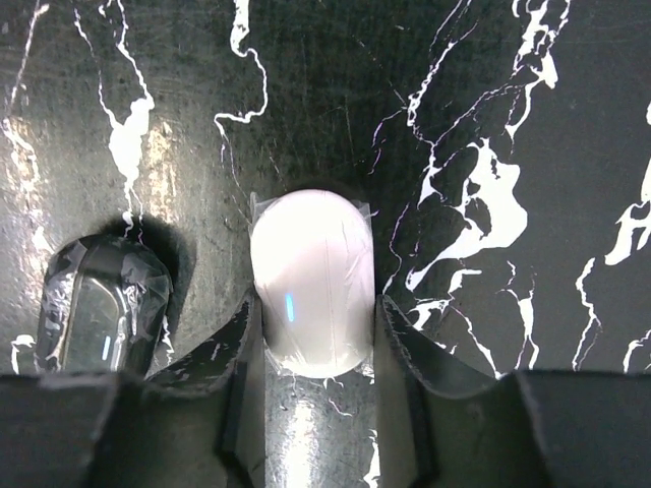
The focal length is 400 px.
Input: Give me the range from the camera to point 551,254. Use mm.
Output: Around 145 mm.
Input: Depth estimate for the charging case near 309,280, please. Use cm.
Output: Around 12.2 cm.
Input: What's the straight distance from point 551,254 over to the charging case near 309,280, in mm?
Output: Around 91 mm.
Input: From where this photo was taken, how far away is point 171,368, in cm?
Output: Around 8.2 cm.
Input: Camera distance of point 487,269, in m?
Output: Around 0.148 m.
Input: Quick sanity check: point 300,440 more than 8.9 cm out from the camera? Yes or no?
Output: Yes.
